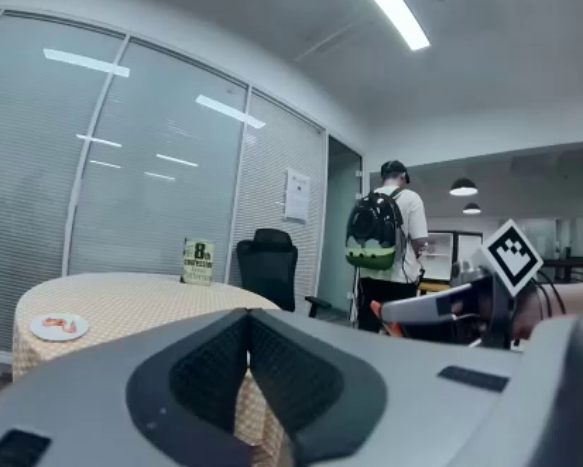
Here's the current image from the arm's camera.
The spot at (x=99, y=318) sits 44.9 cm from the camera.
The spot at (x=259, y=129) sits 170.0 cm from the camera.
The spot at (x=295, y=137) sits 203.0 cm from the camera.
The spot at (x=171, y=57) sits 109.8 cm from the camera.
